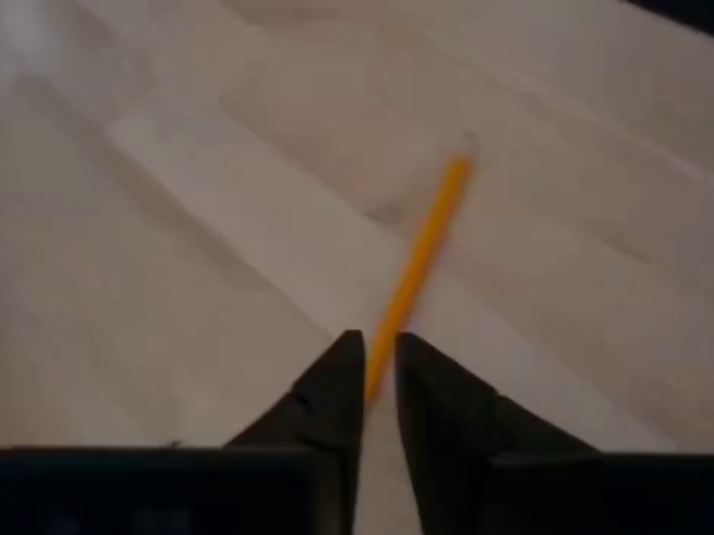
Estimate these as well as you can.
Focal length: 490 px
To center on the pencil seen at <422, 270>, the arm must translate right.
